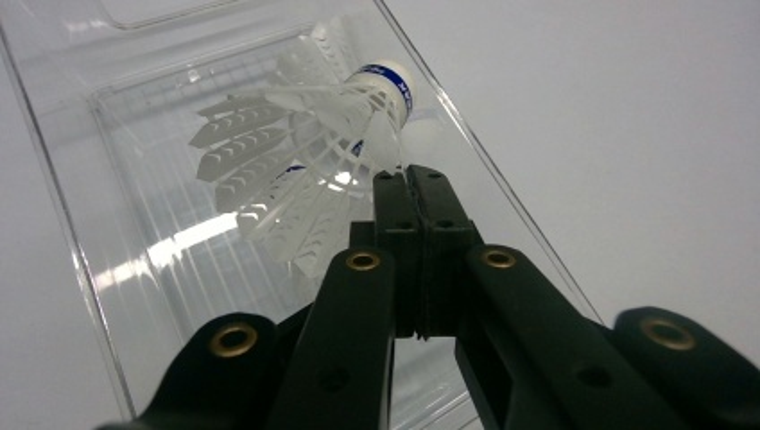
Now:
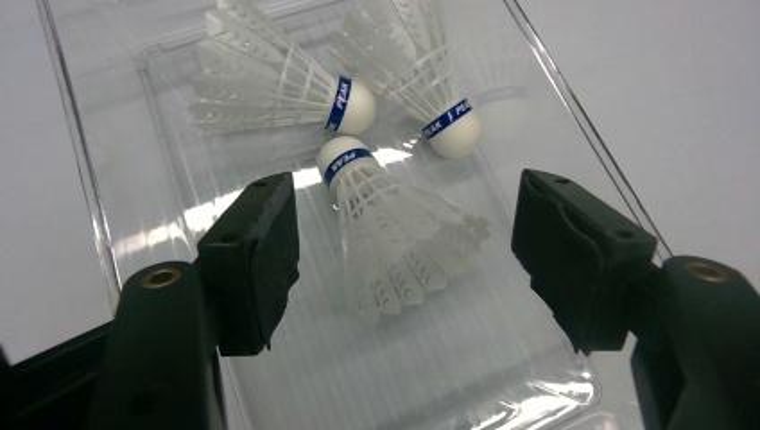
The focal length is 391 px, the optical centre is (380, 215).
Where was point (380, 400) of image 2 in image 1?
hidden
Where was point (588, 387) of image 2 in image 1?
hidden
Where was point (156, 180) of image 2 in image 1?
[114, 207]
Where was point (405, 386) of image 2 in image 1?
hidden
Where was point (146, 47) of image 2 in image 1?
[97, 89]
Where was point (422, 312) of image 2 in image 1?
hidden
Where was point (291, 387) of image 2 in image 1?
hidden
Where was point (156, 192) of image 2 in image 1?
[115, 218]
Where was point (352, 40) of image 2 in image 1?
[284, 77]
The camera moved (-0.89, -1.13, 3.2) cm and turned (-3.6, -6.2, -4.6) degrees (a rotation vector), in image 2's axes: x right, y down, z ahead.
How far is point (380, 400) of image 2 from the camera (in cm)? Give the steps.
Same point in image 1: hidden, so can't triangulate
Estimated depth ≈ 17.1 cm
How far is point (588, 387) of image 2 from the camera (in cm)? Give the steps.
Same point in image 1: hidden, so can't triangulate
Estimated depth ≈ 17.9 cm
